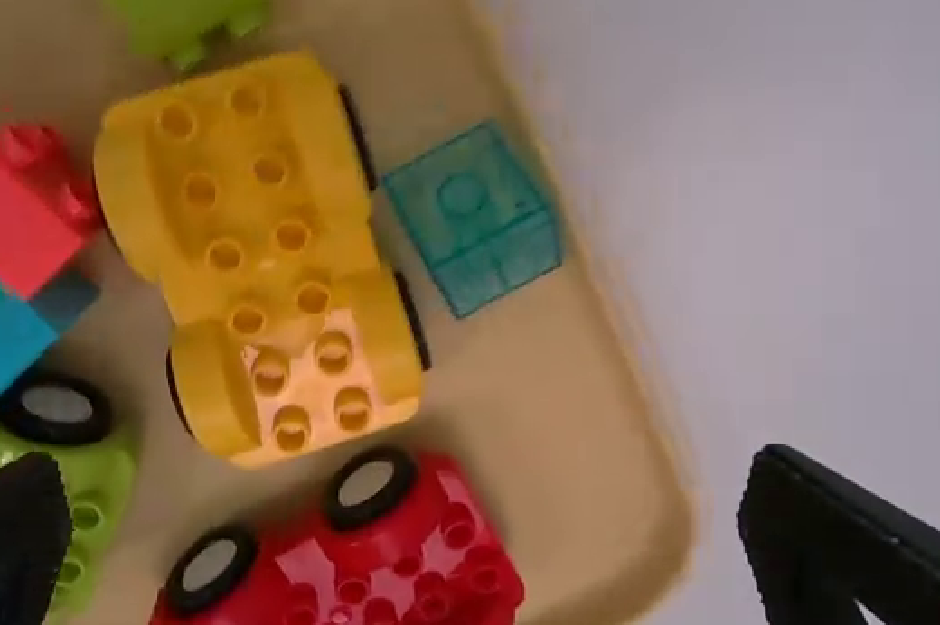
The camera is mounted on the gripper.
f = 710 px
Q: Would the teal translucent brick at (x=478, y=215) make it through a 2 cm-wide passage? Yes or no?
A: No.
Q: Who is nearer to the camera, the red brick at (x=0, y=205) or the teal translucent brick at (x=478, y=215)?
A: The red brick is in front.
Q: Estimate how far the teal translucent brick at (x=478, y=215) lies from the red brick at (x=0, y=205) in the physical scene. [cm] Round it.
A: Around 11 cm.
